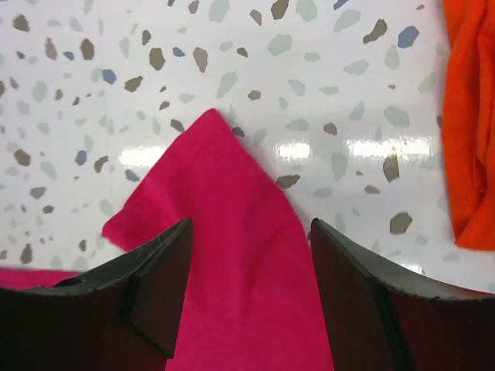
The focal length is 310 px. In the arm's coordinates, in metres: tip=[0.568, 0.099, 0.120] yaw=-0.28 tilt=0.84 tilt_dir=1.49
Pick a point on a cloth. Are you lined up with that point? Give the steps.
Cloth: at (253, 316)
Where the gripper would land if it went straight down: (279, 206)
Gap right in the picture ≈ -0.024 m
Gap up in the picture ≈ -0.096 m
Picture right, in the arm's axes = (cos(yaw), sin(yaw)) = (cos(-0.28), sin(-0.28)) = (0.961, -0.276)
Picture up, in the arm's axes = (-sin(yaw), cos(yaw)) = (0.276, 0.961)
Move = gap right × picture right + gap up × picture up = -0.024 × (0.961, -0.276) + (-0.096) × (0.276, 0.961) = (-0.050, -0.086) m
Goal = tip + move = (0.568, 0.099) + (-0.050, -0.086) = (0.518, 0.013) m
Length of the move = √((-0.050)² + (-0.086)²) = 0.099 m
Lined up (within 0.02 m)? 0.099 ≥ 0.02, so no
